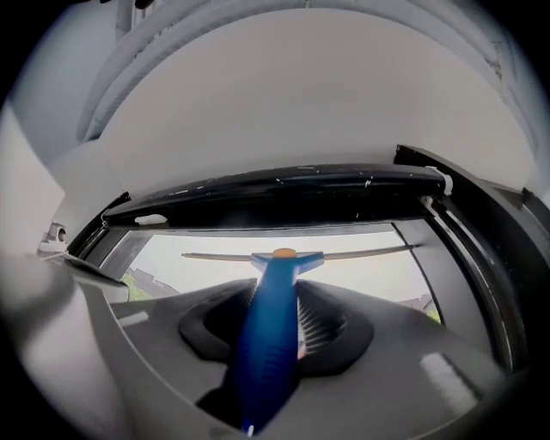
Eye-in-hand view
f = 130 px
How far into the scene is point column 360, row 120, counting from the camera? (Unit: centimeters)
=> ~17.0 cm
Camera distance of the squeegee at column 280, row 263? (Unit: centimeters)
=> ~10.8 cm
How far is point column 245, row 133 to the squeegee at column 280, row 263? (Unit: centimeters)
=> ~22.8 cm
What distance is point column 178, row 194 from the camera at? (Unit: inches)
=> ~5.5 in
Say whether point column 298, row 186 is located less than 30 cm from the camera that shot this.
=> yes
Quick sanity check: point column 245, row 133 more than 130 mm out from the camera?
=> yes
